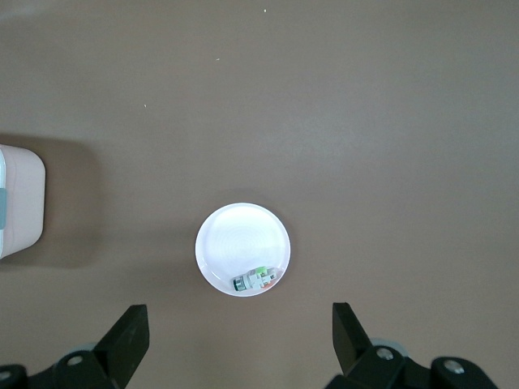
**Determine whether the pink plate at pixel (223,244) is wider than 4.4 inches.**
yes

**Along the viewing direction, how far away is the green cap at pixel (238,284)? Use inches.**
24

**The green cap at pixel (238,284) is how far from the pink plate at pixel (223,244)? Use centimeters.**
8

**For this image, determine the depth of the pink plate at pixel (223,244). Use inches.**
24

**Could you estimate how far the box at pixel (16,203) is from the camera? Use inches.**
21

